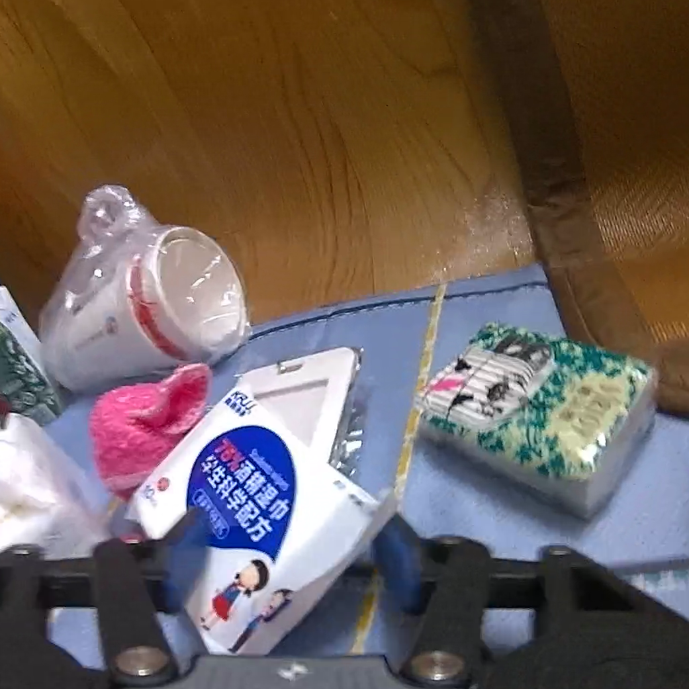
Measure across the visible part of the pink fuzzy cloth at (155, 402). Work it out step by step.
Actual size ≈ 6.5 cm
Opposite edges: (96, 465), (192, 364)
Apparent size = √((192 − 96)² + (465 − 364)²) = 139 px
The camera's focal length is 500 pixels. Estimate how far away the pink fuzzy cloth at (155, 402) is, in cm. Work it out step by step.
Distance = focal length × actual size ÷ apparent size = 500 × 6.5 ÷ 139 = 23.4 cm
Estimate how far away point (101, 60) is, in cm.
29.3
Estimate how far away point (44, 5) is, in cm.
25.9
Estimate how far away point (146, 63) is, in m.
0.29
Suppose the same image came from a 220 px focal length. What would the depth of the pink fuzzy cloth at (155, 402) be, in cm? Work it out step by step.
Distance = focal length × actual size ÷ apparent size = 220 × 6.5 ÷ 139 = 10.3 cm
